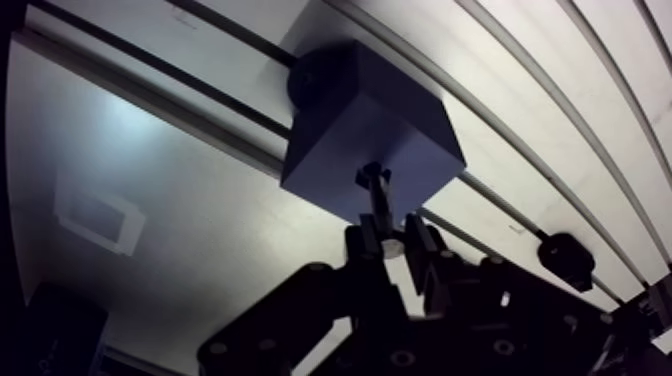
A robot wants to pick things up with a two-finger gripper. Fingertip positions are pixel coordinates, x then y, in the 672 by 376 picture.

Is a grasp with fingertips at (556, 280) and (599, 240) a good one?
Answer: Yes

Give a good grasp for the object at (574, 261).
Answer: [[546, 276], [593, 236]]

